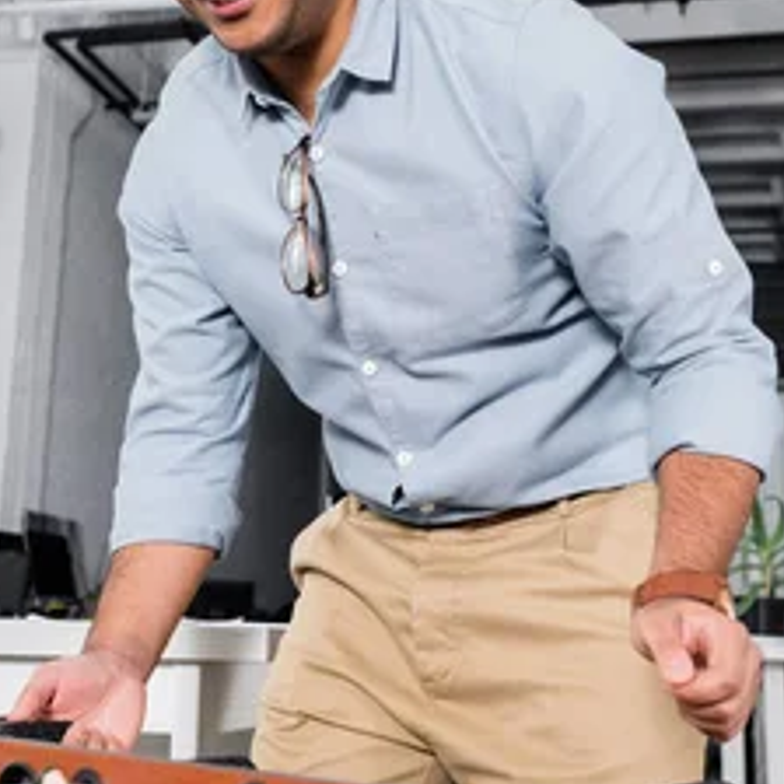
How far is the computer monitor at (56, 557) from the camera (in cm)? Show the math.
Edge pixels: (51, 513), (59, 613)
Physical size ≈ 37.7 cm
Size in the image = √((59 - 51)² + (613 - 513)²) = 100 px
Focal length ≈ 1440 px
Depth = focal length · physical size / size in the image = 1440 · 37.7 / 100 = 542.9 cm
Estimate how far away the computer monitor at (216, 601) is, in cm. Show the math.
Edge pixels: (186, 611), (255, 611)
Physical size ≈ 25.5 cm
Size in the image = 255 - 186 = 69 px
Depth = focal length · physical size / size in the image = 1440 · 25.5 / 69 = 532.2 cm
